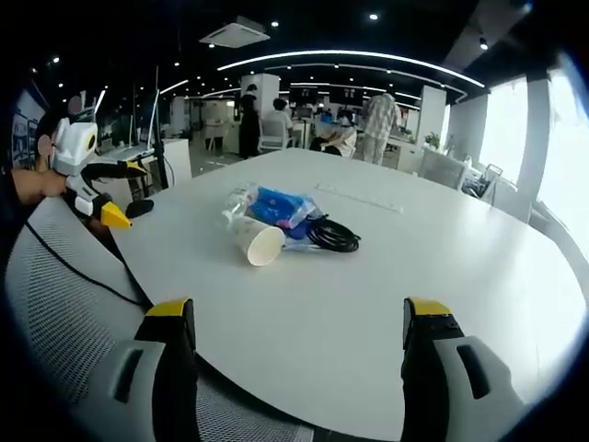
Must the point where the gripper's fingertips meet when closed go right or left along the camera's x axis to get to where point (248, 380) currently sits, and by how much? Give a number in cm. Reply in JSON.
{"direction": "left", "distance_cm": 6.5}

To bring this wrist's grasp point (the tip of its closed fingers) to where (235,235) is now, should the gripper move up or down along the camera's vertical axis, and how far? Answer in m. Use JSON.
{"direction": "up", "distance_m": 0.025}

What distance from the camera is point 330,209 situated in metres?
0.53

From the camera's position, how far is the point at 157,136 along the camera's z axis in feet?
2.28

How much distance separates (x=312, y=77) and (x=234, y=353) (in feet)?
21.79

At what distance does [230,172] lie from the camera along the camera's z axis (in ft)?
2.47

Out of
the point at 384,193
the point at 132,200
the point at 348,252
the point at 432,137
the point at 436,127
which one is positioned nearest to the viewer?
the point at 348,252

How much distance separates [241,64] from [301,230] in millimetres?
6145

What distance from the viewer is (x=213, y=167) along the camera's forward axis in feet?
11.11

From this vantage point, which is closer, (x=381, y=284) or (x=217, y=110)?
(x=381, y=284)

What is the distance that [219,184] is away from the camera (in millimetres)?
637

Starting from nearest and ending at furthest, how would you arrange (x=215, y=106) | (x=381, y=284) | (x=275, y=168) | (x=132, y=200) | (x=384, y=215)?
(x=381, y=284), (x=384, y=215), (x=275, y=168), (x=132, y=200), (x=215, y=106)

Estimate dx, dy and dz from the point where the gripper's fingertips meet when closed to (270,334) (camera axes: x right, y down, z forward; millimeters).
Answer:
(-46, 93, 87)

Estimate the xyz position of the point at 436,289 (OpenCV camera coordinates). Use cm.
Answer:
(25.9, 13.3, 27.7)

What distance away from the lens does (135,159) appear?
0.53 m

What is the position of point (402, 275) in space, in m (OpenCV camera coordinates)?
(0.195, 0.107, 0.313)

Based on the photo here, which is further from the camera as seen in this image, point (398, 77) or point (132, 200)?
point (398, 77)

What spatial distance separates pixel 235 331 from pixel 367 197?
556 millimetres

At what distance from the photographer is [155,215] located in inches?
17.24

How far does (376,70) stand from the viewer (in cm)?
368.4

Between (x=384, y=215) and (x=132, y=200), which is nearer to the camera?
(x=384, y=215)

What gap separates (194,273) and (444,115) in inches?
230.51

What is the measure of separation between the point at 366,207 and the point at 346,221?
0.12 metres

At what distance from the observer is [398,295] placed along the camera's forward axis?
27.5cm

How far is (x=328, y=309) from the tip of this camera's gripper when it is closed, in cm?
15.2

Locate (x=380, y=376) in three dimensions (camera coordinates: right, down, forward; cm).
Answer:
(9.9, 18.9, 16.0)

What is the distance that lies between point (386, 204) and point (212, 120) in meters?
6.00
